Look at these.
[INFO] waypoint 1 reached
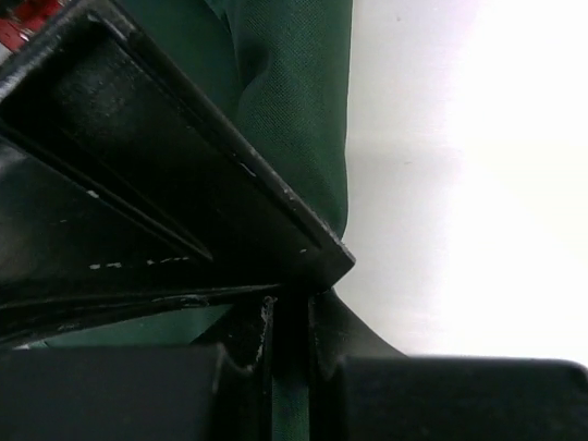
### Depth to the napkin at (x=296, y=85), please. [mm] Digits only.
124

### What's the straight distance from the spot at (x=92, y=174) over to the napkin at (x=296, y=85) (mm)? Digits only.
69

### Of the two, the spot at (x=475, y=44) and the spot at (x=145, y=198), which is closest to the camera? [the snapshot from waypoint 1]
spot at (x=145, y=198)

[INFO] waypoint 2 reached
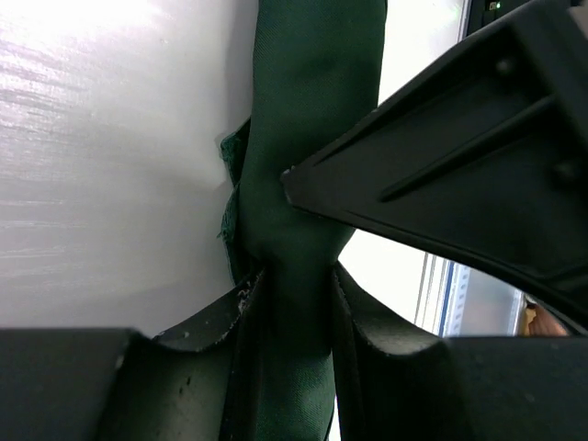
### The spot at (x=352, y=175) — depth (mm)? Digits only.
113

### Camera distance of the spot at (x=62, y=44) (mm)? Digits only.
88

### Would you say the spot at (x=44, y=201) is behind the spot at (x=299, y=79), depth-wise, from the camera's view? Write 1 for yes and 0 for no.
0

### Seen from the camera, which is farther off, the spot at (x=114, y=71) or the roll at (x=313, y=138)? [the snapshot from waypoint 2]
roll at (x=313, y=138)

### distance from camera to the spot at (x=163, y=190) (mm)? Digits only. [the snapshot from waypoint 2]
115

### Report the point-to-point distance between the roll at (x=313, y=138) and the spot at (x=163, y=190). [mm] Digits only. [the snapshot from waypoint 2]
54

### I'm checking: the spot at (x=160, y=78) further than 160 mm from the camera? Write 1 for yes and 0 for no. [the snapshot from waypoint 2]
0

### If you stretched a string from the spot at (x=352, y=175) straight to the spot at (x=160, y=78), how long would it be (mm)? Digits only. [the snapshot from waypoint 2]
66

